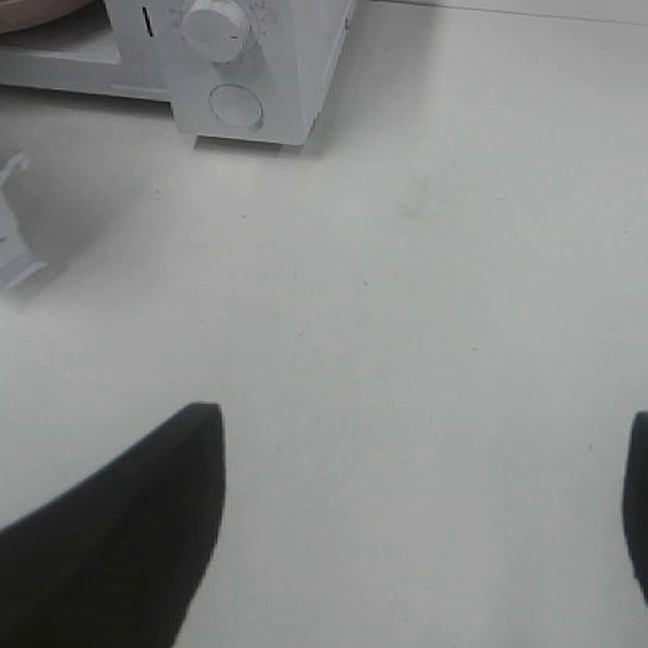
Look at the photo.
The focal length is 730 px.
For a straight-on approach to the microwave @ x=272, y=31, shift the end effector 9.2 cm left and 4.6 cm up.
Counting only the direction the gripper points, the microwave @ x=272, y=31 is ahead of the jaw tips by 38.3 cm.
